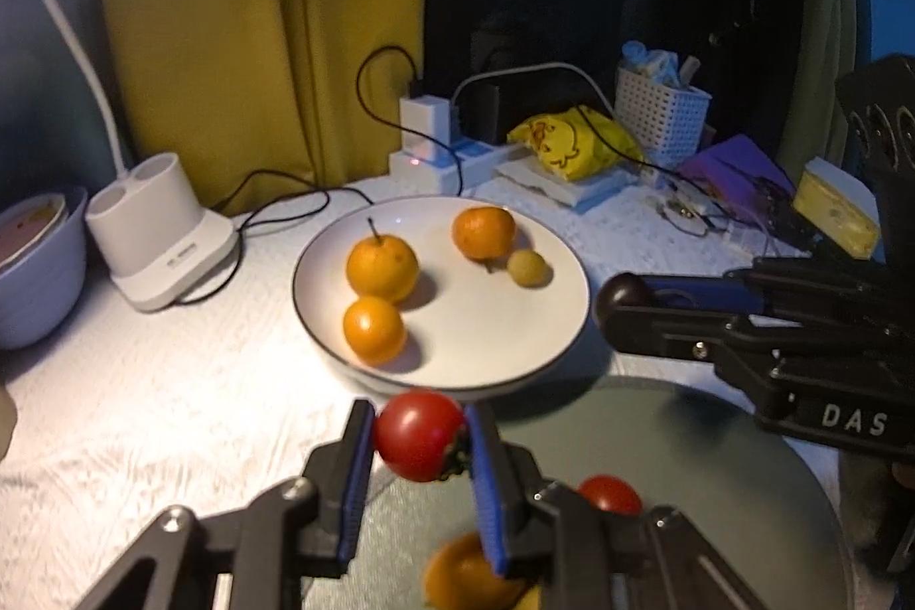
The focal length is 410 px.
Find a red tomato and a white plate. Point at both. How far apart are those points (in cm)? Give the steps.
Red tomato: pixel (422, 430), depth ≈ 10.2 cm
White plate: pixel (485, 334), depth ≈ 22.9 cm
Gap across the image ≈ 4.1 cm
Depth gap = 22.9 - 10.2 = 12.7 cm
Total distance = √(gap across the image² + depth gap²) = √(4.1² + 12.7²) = 13.3 cm
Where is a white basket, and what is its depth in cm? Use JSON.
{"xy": [665, 119], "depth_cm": 36.1}
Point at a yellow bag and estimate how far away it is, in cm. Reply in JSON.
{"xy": [566, 145], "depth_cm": 33.4}
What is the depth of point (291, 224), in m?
0.329
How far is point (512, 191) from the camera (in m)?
0.363
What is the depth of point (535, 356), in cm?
20.9
